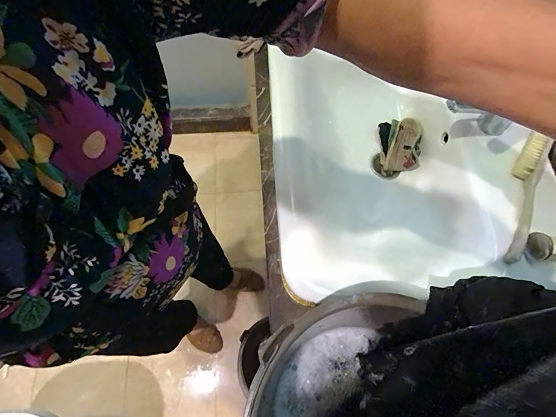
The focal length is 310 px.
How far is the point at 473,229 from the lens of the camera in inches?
18.78

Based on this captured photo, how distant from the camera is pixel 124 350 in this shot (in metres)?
0.586

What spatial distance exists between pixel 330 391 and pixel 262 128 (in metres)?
0.474

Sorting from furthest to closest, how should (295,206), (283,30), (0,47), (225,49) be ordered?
(225,49) > (295,206) > (283,30) > (0,47)

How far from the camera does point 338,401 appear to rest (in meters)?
0.411

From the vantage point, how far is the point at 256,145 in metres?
1.395

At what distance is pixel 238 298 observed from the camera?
1158 mm

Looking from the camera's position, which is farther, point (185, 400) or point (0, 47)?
point (185, 400)

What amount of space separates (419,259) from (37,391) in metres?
1.269

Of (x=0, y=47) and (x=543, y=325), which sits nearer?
(x=0, y=47)

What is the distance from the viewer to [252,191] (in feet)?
4.445

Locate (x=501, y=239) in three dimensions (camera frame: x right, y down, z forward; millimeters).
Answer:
(316, 44, 440)

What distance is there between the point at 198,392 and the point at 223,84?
1.175m

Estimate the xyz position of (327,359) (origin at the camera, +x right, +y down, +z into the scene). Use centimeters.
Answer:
(6.8, 20.9, 43.1)

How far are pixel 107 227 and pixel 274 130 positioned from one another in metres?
0.320

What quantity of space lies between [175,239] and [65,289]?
16.5cm

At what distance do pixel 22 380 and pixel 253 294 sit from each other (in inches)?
31.95

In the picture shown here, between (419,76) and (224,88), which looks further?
(224,88)

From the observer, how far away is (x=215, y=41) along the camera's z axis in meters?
1.241

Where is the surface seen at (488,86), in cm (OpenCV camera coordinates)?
(12.5, -7.3, 18.5)

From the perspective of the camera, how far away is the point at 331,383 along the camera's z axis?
421 mm

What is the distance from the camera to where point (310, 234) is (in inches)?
18.54

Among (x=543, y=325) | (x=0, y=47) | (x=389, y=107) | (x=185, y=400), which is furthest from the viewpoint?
(x=185, y=400)
